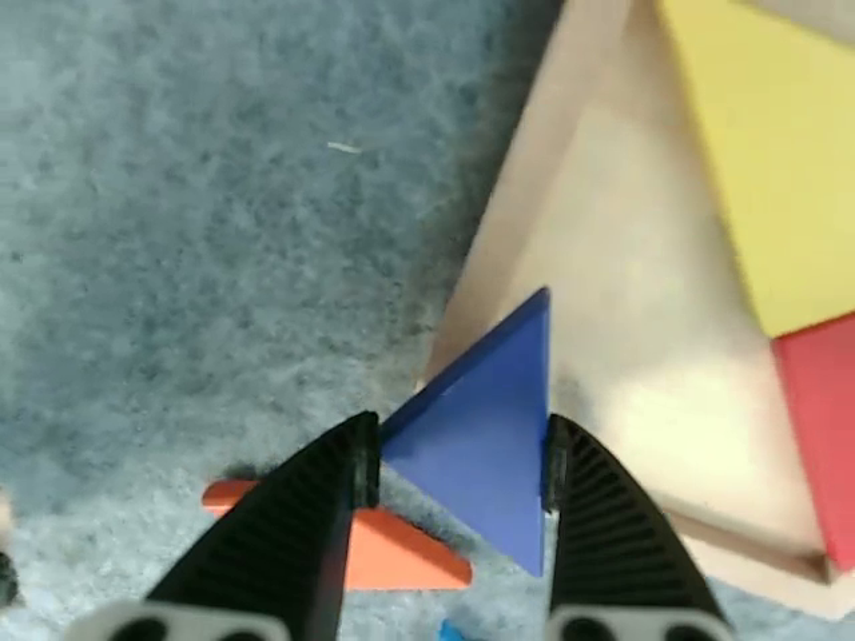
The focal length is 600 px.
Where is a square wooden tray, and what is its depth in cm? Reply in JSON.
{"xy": [515, 234], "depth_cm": 11.7}
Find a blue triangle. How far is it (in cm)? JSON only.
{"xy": [501, 387], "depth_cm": 11.0}
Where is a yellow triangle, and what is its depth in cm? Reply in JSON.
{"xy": [775, 175], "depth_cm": 10.6}
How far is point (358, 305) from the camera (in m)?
0.137
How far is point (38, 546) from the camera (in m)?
0.184
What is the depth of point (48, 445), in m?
0.165
